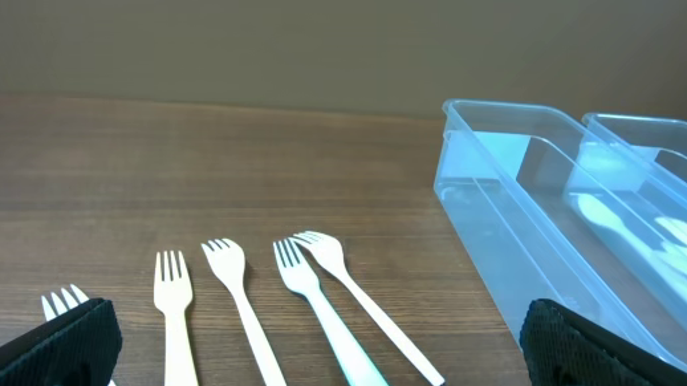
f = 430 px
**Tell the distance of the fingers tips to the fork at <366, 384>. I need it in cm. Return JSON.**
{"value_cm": 19.4}

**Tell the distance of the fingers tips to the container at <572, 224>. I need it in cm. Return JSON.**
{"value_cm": 43.7}

